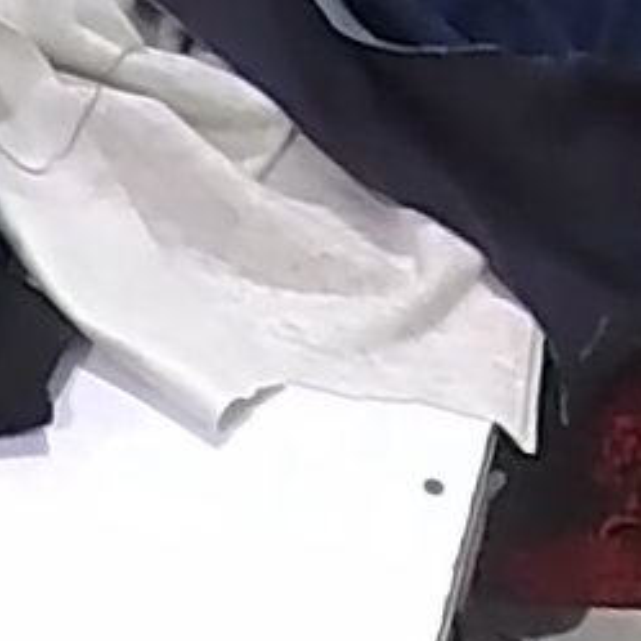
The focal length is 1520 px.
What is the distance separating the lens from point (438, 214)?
0.683 m

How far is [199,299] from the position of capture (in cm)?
63.7

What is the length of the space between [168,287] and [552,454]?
0.228 metres

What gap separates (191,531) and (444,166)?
205 mm

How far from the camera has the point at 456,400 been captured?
2.035ft

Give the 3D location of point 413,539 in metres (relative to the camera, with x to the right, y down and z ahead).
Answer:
(0.033, 0.080, 0.574)

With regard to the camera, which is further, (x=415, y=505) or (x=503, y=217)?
(x=503, y=217)

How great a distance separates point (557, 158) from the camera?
70.6 centimetres

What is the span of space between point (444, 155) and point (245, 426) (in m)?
0.162

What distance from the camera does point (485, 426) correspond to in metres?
0.612

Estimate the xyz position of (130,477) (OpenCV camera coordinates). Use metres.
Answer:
(-0.072, 0.059, 0.575)

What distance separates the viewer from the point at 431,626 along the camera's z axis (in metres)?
0.556

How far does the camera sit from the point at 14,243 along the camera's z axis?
0.603m

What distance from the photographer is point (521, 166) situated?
0.686 metres

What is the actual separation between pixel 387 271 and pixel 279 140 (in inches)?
3.25

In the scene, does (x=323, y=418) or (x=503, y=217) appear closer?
(x=323, y=418)

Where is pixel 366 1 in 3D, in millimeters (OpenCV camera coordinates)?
(23, -157, 742)

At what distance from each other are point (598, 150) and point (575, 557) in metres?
0.222

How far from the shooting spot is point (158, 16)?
700 mm

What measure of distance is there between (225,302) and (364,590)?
140 mm
